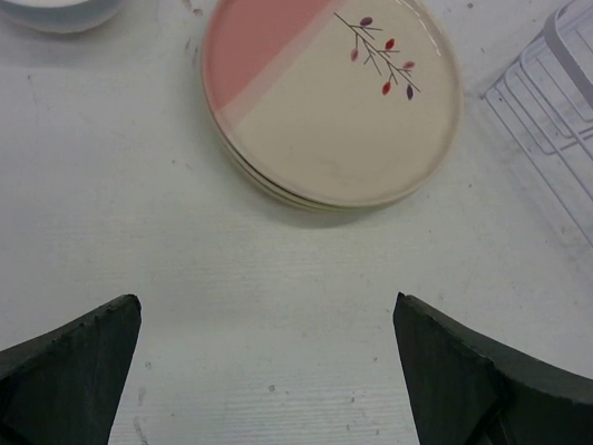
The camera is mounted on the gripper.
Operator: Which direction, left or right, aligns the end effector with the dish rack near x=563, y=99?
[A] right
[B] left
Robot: A
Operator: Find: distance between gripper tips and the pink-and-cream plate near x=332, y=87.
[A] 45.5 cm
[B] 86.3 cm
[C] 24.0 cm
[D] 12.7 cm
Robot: C
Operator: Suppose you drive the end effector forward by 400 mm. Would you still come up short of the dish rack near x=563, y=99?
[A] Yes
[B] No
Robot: B
